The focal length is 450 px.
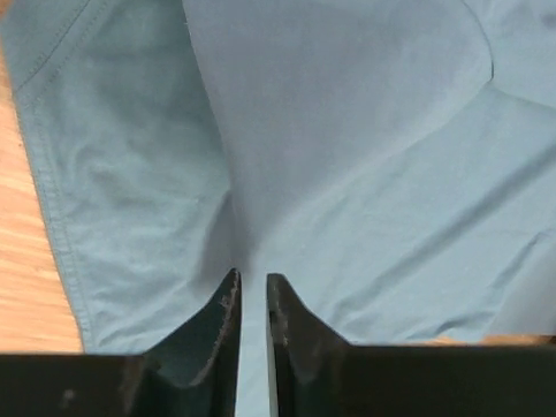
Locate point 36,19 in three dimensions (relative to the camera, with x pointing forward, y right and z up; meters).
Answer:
(0.179, -0.097, 0.076)

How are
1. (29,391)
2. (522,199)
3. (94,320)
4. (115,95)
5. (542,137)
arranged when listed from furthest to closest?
(522,199) > (542,137) > (94,320) > (115,95) > (29,391)

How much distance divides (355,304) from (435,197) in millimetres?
106

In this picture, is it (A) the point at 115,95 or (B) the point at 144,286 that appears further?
(B) the point at 144,286

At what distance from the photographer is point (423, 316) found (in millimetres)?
425

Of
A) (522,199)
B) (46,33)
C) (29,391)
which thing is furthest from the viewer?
(522,199)

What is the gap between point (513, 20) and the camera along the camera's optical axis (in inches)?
11.36

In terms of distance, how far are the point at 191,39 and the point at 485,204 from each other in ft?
0.918

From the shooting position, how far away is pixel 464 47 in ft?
0.843

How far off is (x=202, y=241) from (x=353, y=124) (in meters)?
0.111

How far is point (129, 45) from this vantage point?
20.0cm

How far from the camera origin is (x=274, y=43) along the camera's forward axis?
0.216 metres

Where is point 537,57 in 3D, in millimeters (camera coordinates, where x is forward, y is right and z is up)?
(313, 176, 103)

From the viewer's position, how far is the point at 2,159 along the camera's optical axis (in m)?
0.201

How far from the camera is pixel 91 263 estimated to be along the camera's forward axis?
0.245 meters

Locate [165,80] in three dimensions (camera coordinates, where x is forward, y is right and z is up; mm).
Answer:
(215, -54, 61)

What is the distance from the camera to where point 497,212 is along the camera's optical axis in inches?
15.30

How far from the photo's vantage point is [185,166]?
242mm

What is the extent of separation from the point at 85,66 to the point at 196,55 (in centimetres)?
4.8

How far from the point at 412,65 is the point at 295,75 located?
0.068 meters

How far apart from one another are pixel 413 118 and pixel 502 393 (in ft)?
0.770

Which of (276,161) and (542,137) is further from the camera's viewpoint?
(542,137)

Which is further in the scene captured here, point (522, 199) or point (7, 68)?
point (522, 199)
